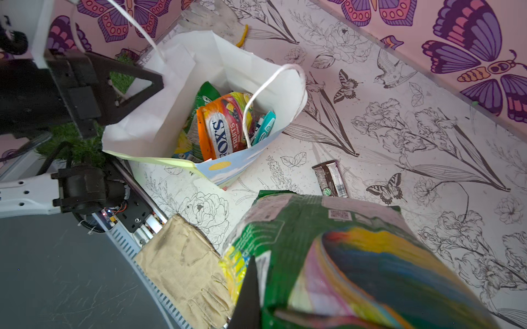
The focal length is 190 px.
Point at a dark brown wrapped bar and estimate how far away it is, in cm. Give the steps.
Position in the image: (331, 179)
Endpoints: (319, 185), (341, 177)
Apparent size = sqrt((341 - 319)**2 + (185 - 177)**2) = 23 px
Actual size ~ 5.4 cm
Depth = focal length * actual size / apparent size = 190 * 5.4 / 23 = 44.6 cm
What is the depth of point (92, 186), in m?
0.368
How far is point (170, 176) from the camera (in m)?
0.490
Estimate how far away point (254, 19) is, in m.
0.567
